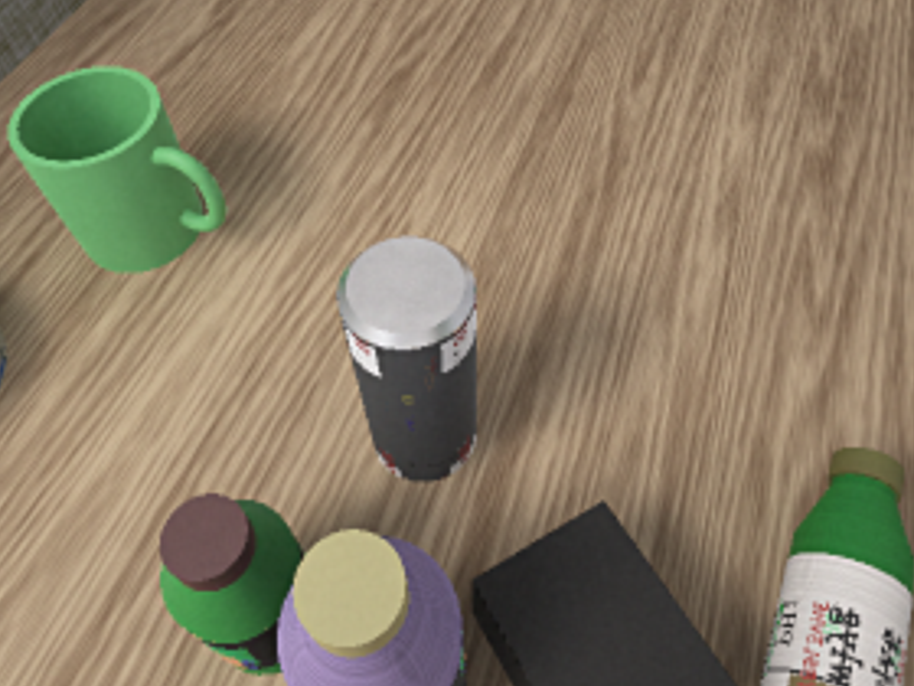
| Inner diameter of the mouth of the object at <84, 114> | 2.8 in |
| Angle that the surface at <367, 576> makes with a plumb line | 90 degrees |
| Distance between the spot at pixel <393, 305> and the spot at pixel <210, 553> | 4.1 in |
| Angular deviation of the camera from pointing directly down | 32 degrees |
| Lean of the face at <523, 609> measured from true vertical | 90 degrees |
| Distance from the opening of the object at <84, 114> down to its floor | 3.4 in |
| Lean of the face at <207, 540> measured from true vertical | 90 degrees |
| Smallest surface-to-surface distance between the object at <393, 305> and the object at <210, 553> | 2.3 in |
